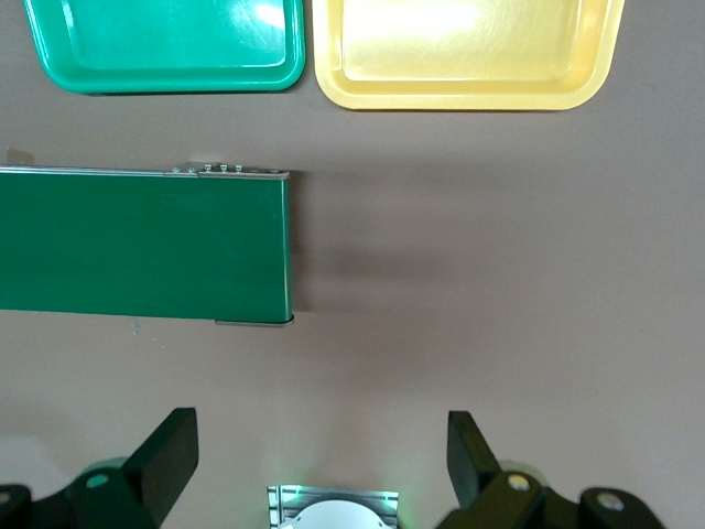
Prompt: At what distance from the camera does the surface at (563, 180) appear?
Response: 44.4 centimetres

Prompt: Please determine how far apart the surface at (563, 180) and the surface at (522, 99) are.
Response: 10.3 centimetres

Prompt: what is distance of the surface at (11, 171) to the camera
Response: 39.6 centimetres

